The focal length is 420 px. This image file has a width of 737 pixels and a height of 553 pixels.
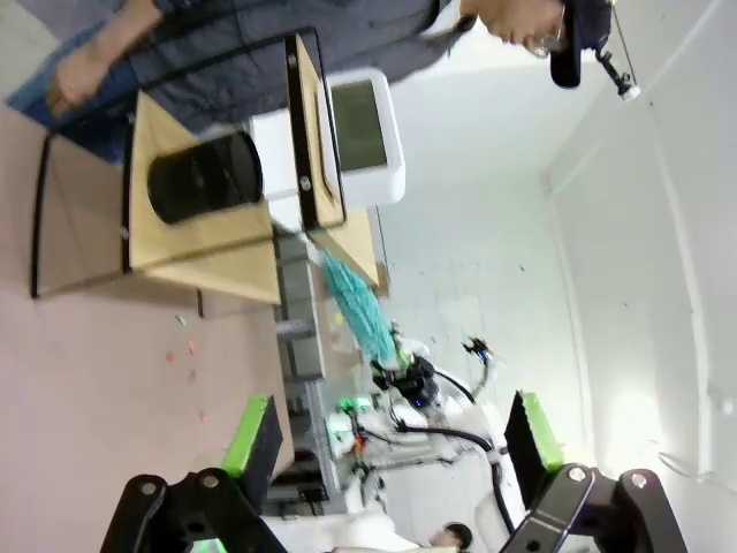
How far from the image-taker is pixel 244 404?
0.850m

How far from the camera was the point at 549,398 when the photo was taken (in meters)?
3.266

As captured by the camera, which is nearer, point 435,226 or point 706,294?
point 706,294

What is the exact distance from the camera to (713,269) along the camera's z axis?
58.63 inches

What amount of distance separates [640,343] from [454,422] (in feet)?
6.561

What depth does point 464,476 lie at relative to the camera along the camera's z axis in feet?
10.889

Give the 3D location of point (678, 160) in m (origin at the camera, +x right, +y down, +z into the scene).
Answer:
(1.536, -0.607, 1.610)

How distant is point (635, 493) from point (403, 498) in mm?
3758

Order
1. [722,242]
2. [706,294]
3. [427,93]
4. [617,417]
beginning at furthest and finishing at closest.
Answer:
1. [617,417]
2. [427,93]
3. [706,294]
4. [722,242]

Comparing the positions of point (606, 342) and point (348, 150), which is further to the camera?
point (606, 342)

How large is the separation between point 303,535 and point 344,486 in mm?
1280

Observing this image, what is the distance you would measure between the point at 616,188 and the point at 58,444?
9.403ft

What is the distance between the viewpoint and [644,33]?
59.95 inches

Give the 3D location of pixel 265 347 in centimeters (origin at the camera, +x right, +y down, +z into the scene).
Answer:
(-26.4, 16.3, 103.0)

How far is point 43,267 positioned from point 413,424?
34.57 inches

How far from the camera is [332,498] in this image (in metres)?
1.918

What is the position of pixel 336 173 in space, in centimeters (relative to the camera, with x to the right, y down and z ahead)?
(-2.8, -9.3, 34.7)

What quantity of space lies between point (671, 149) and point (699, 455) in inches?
63.51

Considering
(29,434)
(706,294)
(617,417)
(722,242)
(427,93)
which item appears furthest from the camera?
(617,417)

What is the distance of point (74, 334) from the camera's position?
41.4 centimetres

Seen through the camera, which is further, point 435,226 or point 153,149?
point 435,226

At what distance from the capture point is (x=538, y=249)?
11.212ft

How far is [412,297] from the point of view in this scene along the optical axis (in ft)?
11.420
